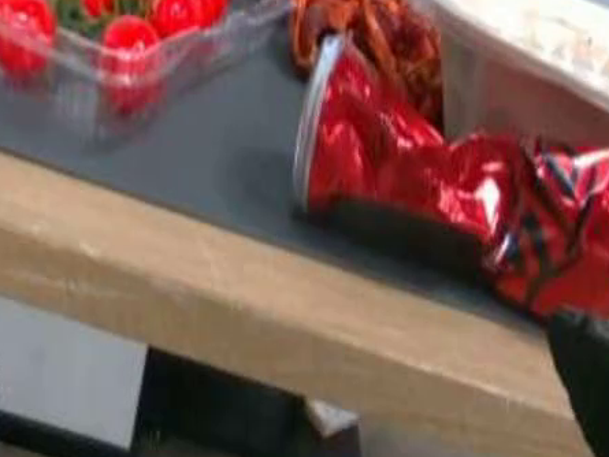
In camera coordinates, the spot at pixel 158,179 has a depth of twenty-four centimetres.
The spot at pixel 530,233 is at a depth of twenty-five centimetres.
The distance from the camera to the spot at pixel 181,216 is twenty-four centimetres.
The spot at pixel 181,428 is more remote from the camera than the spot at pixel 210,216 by eighty-nine centimetres.
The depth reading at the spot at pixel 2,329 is ninety-seven centimetres.
